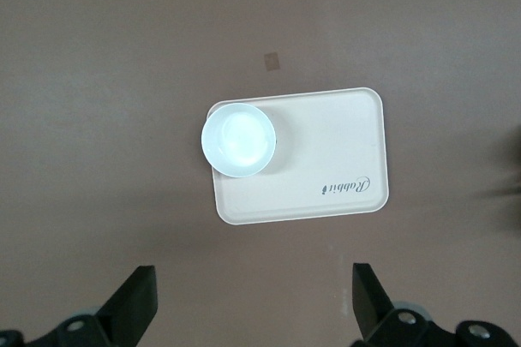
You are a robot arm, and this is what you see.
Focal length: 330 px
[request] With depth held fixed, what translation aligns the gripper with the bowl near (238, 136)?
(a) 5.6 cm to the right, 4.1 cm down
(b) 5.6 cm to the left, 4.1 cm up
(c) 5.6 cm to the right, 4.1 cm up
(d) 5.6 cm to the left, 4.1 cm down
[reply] (b)
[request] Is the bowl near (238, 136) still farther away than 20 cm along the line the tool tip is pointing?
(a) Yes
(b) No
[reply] (a)
